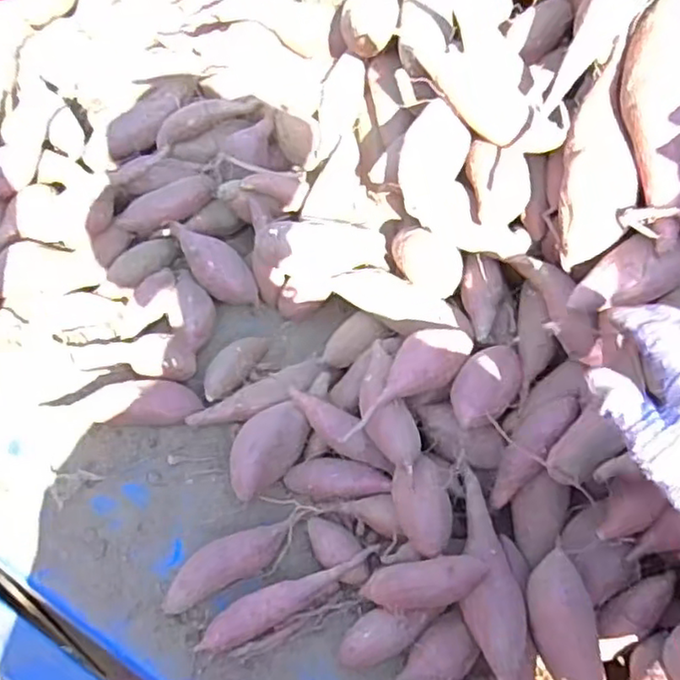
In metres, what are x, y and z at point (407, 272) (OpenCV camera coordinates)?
(0.066, -0.067, 0.649)

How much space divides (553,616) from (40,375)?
547 mm

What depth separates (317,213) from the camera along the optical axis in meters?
0.78

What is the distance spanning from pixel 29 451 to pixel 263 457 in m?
0.24

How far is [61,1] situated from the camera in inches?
45.36

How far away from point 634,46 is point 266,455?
1.527 feet

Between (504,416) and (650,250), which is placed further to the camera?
(504,416)

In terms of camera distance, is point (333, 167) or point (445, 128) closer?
point (445, 128)

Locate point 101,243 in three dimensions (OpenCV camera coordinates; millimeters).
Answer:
(-282, -114, 779)

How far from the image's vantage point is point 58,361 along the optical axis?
0.71 metres

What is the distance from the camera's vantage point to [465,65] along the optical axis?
0.60 meters

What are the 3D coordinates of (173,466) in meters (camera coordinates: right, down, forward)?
(-0.163, 0.123, 0.642)

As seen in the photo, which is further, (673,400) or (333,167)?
(333,167)

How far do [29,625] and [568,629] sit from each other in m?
0.44

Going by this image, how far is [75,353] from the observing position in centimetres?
71.7

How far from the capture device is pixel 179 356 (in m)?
0.67

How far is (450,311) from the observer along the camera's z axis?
64.2cm

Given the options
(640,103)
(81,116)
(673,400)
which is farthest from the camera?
(81,116)

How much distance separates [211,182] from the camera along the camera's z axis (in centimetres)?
80.9

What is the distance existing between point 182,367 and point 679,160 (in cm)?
48.3

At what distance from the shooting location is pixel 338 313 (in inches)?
31.84

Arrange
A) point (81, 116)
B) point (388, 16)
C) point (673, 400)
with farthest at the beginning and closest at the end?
1. point (81, 116)
2. point (388, 16)
3. point (673, 400)

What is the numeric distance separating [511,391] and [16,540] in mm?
463
